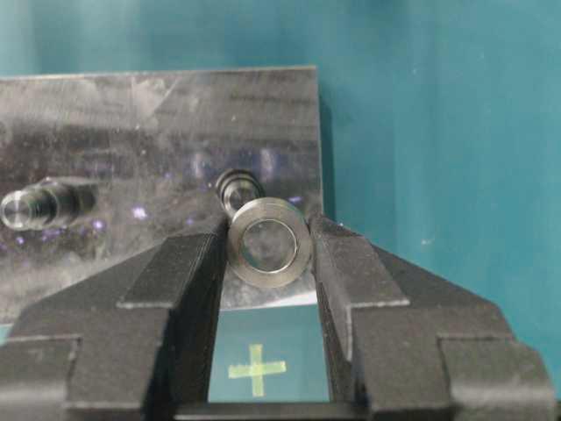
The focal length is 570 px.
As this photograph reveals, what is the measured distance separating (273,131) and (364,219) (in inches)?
2.56

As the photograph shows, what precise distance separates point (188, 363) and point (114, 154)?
139mm

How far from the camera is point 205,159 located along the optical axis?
0.235 meters

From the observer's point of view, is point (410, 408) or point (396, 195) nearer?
point (410, 408)

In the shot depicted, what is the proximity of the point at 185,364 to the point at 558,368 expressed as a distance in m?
0.241

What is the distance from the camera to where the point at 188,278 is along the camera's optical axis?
10.7 centimetres

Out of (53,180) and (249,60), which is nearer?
(53,180)

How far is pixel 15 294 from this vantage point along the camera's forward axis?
232mm

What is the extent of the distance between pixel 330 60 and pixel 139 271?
0.182 m

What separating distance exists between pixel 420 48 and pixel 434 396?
217 millimetres

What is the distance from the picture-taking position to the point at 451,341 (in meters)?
0.080

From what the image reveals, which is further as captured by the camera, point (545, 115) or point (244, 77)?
point (545, 115)

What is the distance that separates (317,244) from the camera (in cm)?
13.7

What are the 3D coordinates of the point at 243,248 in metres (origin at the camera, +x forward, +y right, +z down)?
(0.157, -0.009, 0.008)

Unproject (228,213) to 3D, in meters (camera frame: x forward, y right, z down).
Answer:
(0.186, -0.016, -0.002)

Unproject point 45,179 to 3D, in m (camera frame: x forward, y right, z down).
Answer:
(0.225, -0.092, -0.016)

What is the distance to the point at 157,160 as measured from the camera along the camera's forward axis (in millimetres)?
233

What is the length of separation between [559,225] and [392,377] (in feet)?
0.770

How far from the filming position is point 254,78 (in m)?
0.234

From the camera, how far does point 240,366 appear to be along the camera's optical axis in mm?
270

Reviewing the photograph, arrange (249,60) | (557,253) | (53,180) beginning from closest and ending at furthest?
(53,180) < (249,60) < (557,253)

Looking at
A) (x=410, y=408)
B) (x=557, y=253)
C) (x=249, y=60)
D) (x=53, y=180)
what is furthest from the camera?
(x=557, y=253)

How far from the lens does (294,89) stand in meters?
0.236
